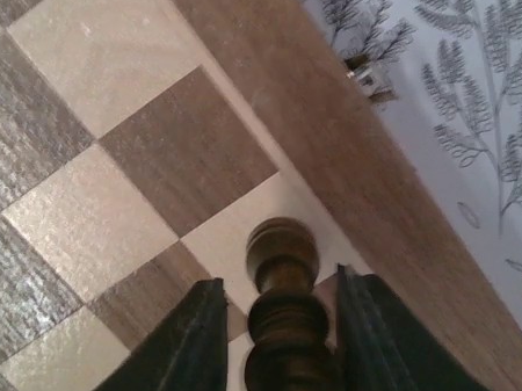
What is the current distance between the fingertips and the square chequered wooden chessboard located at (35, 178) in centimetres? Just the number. 6.6
